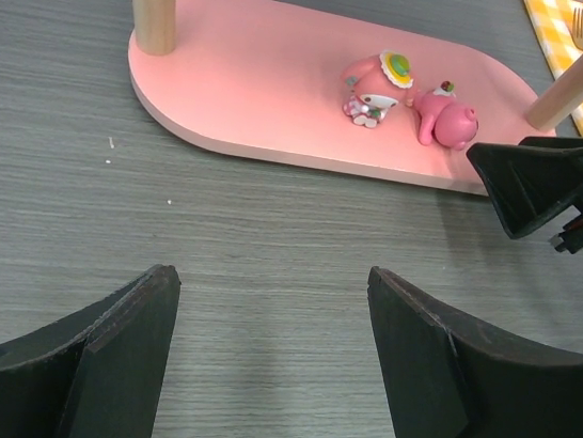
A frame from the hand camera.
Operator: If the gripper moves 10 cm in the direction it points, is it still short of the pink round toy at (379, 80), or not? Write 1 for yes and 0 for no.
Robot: 1
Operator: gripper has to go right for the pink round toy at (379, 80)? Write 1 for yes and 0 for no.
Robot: 1
